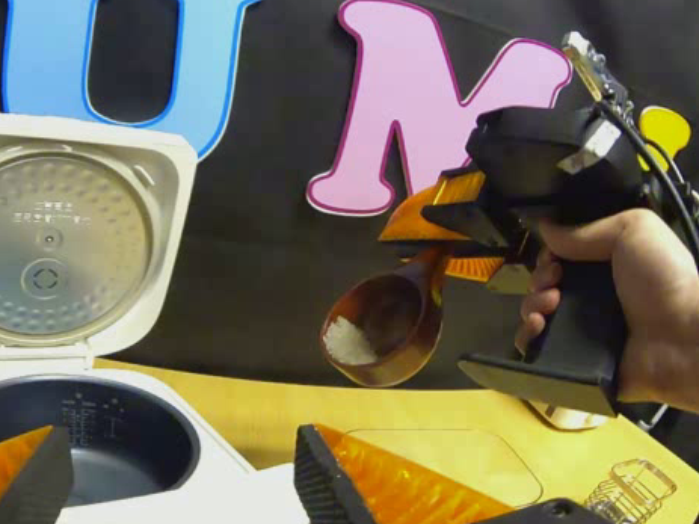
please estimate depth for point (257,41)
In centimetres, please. ~49.9 centimetres
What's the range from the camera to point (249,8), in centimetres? ~47.9 centimetres
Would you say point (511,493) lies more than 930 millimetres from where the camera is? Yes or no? no
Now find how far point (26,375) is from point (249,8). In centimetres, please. ~50.8 centimetres
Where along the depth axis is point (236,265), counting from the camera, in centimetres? ~62.0 centimetres
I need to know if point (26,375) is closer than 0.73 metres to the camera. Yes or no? yes
